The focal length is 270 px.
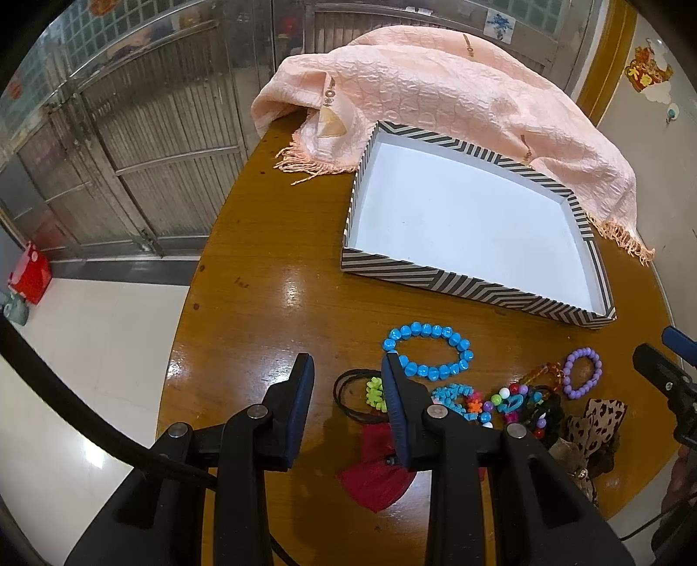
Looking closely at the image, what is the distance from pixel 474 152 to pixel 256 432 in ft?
1.271

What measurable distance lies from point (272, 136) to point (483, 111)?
320 millimetres

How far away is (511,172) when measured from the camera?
312 millimetres

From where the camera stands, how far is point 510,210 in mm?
293

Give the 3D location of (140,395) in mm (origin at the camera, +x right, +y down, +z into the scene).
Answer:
(-943, 463, 869)

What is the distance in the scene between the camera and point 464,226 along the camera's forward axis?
10.64 inches

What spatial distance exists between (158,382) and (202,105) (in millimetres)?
1086

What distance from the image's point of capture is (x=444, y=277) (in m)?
0.207

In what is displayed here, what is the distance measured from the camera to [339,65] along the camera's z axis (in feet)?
0.882

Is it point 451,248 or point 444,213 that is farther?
point 444,213

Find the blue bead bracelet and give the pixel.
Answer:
(428, 350)

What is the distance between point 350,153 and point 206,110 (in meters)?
0.599

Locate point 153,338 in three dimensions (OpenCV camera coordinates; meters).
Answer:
(-0.915, 0.212, 0.991)

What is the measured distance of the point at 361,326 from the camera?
0.707ft

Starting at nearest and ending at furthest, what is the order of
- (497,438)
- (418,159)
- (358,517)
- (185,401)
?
(497,438) < (358,517) < (185,401) < (418,159)

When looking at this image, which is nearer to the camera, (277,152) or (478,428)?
(478,428)

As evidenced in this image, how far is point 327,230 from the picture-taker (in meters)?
0.261

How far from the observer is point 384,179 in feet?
0.966
